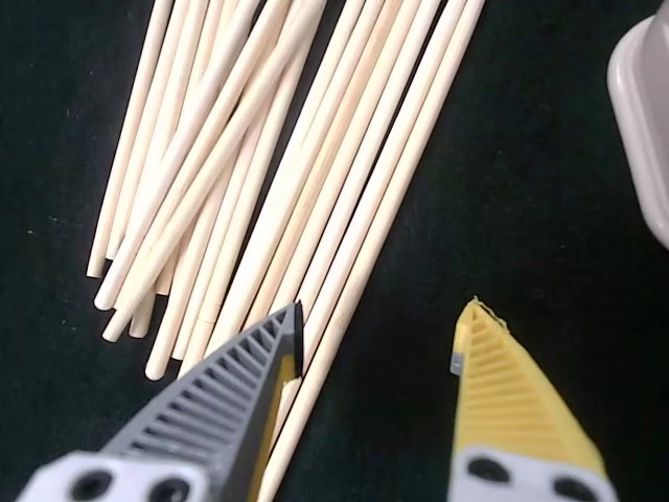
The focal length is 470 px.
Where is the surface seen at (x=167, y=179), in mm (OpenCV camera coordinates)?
(-52, -22, 160)

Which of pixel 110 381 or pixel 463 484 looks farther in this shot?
pixel 110 381

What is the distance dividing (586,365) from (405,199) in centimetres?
6.9

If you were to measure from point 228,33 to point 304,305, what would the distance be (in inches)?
3.79

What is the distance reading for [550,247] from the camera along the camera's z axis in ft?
0.450

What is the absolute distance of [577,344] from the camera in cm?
13.2

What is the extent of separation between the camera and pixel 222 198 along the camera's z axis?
16.2 cm

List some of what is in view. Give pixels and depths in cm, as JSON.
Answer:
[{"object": "chopsticks", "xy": [281, 166], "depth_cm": 15.9}, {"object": "basket", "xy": [642, 116], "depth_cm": 13.4}]

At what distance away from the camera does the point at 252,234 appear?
158 millimetres

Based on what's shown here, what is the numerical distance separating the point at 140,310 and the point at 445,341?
4.05 inches

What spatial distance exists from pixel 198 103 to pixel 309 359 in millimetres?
93

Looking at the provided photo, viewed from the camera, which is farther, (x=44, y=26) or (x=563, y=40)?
(x=44, y=26)

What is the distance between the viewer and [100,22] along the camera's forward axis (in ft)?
0.604

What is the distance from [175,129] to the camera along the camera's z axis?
0.168 metres

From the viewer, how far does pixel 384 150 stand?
0.491 ft

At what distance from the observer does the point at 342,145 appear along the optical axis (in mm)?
153

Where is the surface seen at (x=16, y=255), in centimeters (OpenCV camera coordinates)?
(-11.4, 0.4, 17.8)

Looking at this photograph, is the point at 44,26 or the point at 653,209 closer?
the point at 653,209
